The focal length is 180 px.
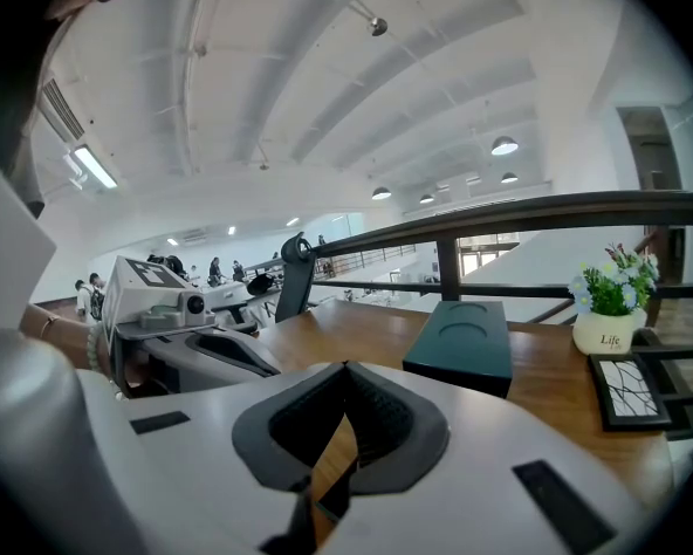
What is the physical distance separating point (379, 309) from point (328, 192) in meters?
4.81

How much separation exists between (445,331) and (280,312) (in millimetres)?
977

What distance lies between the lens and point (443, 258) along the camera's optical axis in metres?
0.51

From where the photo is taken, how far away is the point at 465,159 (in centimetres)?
379.4

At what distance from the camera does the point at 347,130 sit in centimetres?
319.7

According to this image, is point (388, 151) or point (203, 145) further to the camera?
point (388, 151)

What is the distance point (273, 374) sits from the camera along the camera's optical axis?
10.2 cm

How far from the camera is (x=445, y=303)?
0.39m

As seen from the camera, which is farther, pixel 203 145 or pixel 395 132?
pixel 395 132

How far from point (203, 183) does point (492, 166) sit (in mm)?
7496

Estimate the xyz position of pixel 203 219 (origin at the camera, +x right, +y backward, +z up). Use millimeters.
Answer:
(-3434, -3468, 1388)

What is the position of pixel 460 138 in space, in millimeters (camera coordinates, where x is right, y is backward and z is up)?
(2772, -3214, 3370)

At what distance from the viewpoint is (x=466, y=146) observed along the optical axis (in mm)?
3425

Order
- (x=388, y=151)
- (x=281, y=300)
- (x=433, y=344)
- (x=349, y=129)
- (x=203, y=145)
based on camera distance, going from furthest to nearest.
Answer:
(x=388, y=151)
(x=349, y=129)
(x=203, y=145)
(x=281, y=300)
(x=433, y=344)

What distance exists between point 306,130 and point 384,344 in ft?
13.79

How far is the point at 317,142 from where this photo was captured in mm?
3390

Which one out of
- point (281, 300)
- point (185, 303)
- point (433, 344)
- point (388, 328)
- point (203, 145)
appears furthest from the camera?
point (203, 145)

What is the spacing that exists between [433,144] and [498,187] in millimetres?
2336

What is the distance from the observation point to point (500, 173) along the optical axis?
3.60 metres

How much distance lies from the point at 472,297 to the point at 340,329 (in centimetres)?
42.4

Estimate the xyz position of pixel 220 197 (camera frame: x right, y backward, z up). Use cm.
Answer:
(-301.6, -352.6, 192.3)

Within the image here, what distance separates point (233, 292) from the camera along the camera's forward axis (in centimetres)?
173.9
